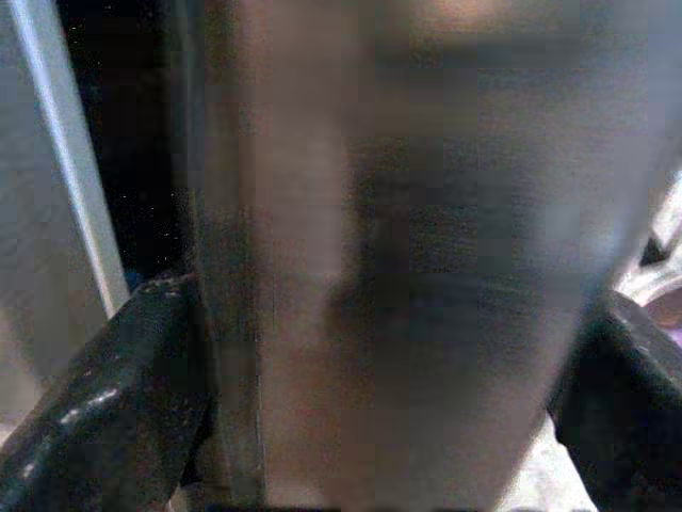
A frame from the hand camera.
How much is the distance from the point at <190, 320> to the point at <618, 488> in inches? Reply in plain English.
About 3 inches apart.
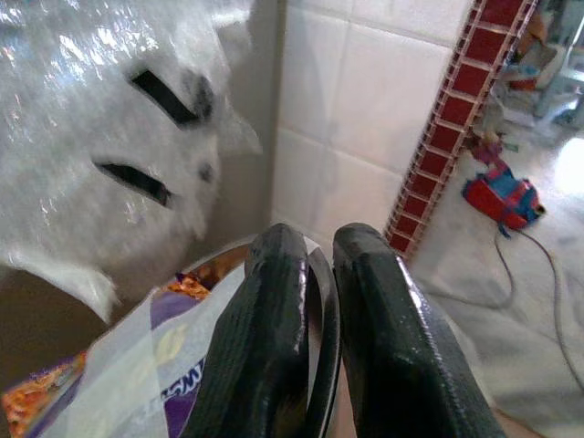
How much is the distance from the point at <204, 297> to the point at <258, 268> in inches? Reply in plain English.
About 4 inches apart.
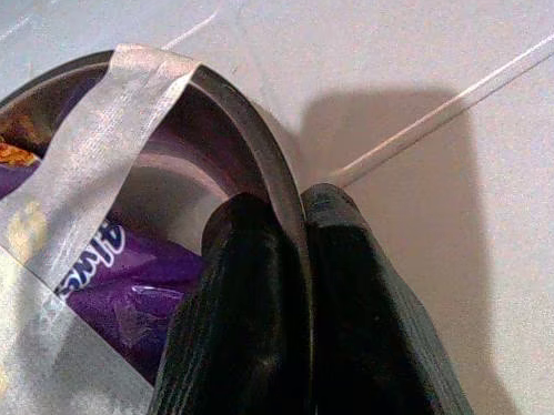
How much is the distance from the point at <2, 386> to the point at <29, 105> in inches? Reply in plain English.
About 3 inches apart.
